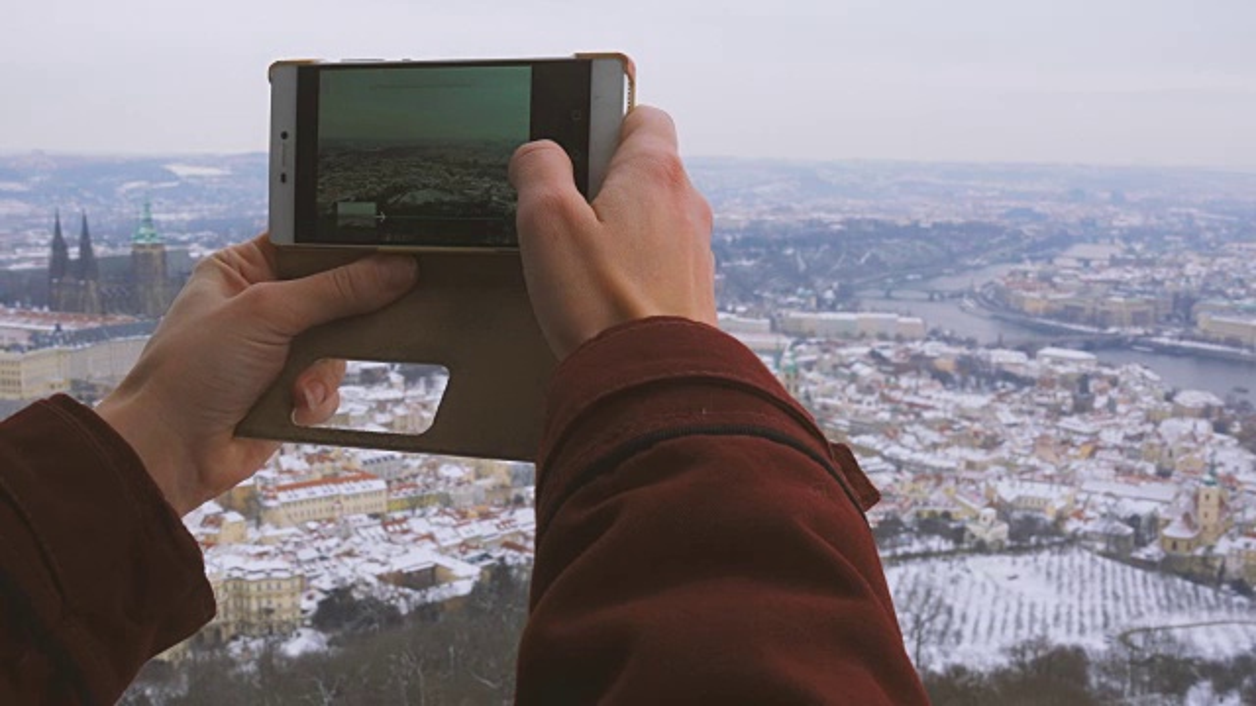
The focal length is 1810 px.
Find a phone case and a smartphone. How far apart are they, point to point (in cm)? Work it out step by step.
Phone case: pixel (436, 332), depth ≈ 73.4 cm
Smartphone: pixel (430, 146), depth ≈ 72.6 cm
Gap across the image ≈ 7.5 cm
Depth gap = 73.4 - 72.6 = 0.8 cm
Total distance = sqrt(gap across the image^2 + depth gap^2) = sqrt(7.5^2 + 0.8^2) = 7.5 cm
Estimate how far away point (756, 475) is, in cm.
50.0
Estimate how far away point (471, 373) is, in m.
0.723
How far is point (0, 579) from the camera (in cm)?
65.3
